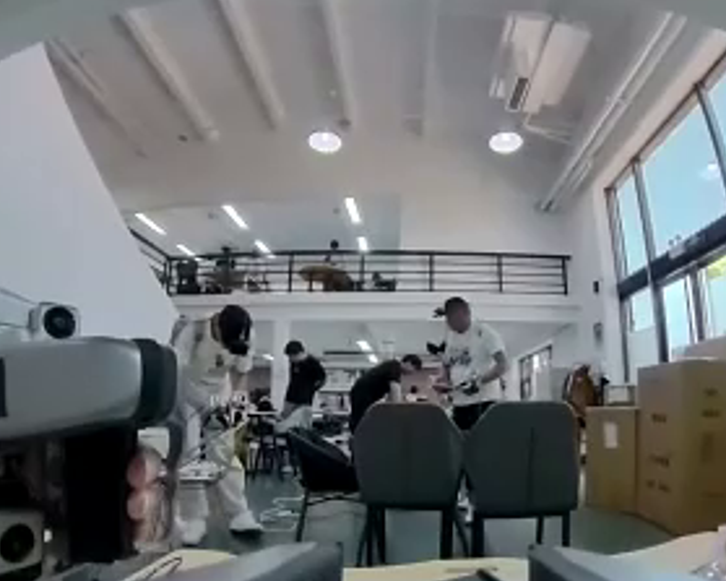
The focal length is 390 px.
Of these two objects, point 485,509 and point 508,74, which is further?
point 508,74

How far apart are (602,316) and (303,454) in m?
5.669

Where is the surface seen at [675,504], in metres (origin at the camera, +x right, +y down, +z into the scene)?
(1.881, 1.257, 1.702)

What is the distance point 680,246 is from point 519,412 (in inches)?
174.94

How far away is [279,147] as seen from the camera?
7497 mm

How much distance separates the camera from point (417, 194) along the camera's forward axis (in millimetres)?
7342

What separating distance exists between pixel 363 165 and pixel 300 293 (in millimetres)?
2649

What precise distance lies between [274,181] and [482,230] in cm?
400.1

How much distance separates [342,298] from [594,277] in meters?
4.462

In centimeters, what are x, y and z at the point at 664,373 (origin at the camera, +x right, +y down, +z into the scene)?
(190.4, 48.0, 201.0)

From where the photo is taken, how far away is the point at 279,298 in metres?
7.289

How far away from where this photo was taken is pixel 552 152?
701.9cm

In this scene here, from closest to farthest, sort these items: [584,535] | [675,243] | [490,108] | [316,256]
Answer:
[584,535] < [675,243] < [490,108] < [316,256]

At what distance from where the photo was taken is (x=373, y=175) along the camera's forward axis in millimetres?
7396

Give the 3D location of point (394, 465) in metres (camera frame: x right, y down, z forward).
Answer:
(0.110, 0.668, 1.409)

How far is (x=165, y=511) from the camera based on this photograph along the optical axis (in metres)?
0.157

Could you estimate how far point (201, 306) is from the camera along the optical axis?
7.296 meters

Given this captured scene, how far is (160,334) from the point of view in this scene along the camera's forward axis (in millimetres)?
4771

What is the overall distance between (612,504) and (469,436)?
220.1cm

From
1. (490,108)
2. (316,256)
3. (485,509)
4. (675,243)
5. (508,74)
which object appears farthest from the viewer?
(316,256)

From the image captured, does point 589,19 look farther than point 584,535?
Yes

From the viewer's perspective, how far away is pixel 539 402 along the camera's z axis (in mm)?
1201

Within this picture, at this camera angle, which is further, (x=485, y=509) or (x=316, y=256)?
(x=316, y=256)
